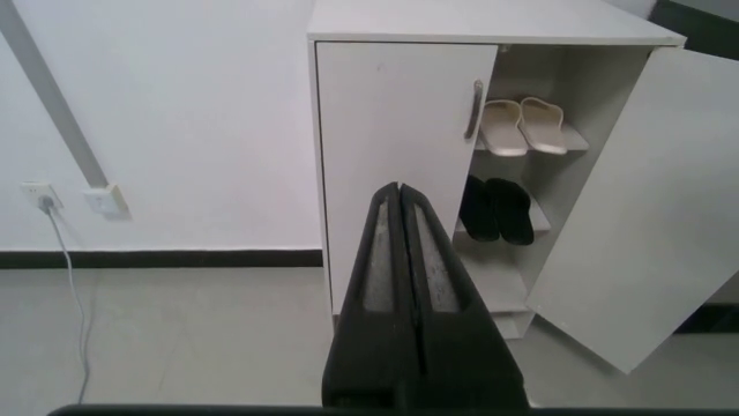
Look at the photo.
Input: If this picture were rotated 90 degrees counterclockwise, which of the handle or the slipper would be further left? Return JSON.
Output: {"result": "the handle"}
Input: Measuring x from the photo's centre, increasing to the left, is the slipper's horizontal error positive or negative? Return JSON.
Output: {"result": "negative"}
Input: Is it false that the slipper sits right of the photo's centre? Return JSON.
Output: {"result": "no"}
